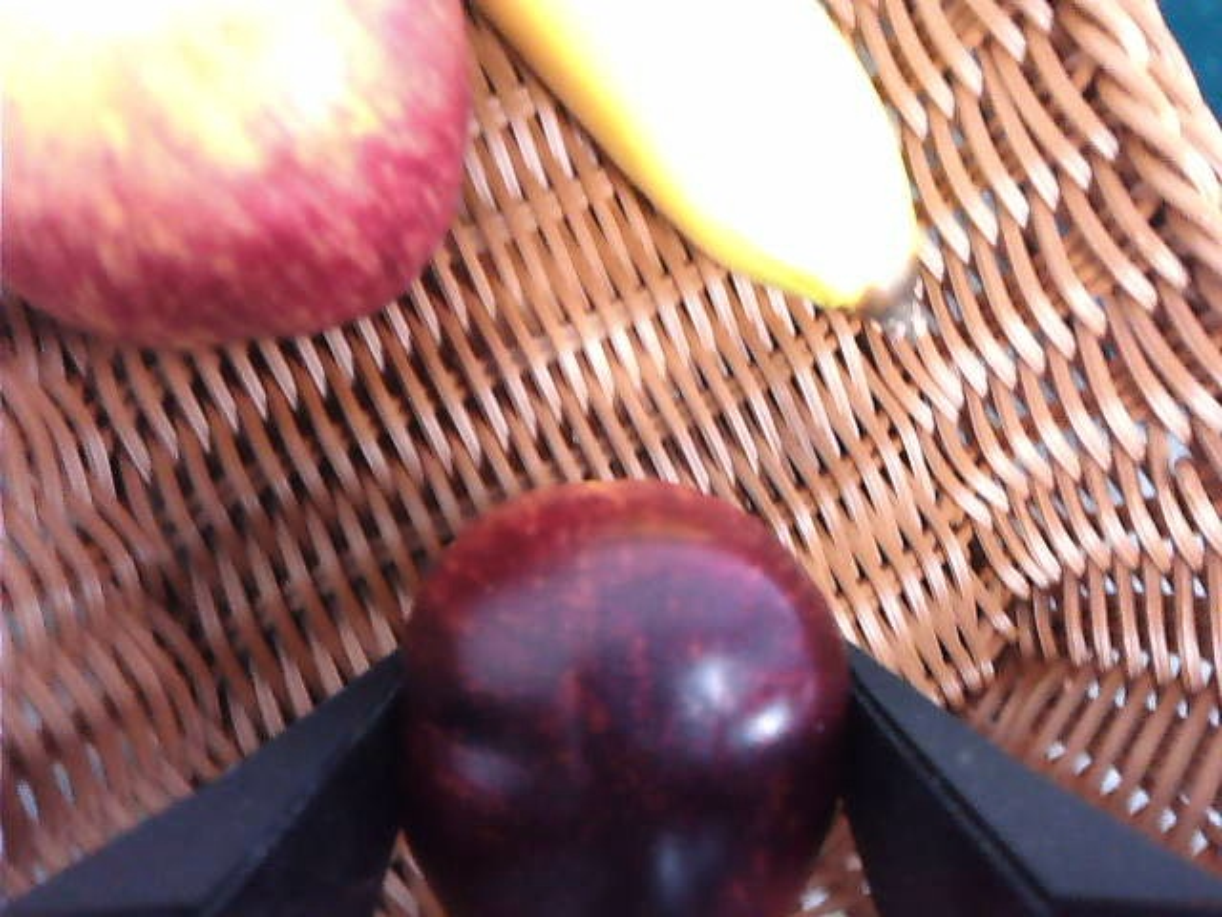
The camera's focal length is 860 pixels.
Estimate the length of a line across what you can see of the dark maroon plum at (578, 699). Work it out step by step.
True size ≈ 5.0 cm
Opposite edges: (405, 699), (844, 699)
Size in the image = 844 - 405 = 439 px
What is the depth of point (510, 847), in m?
0.091
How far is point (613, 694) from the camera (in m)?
0.088
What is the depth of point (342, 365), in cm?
14.9
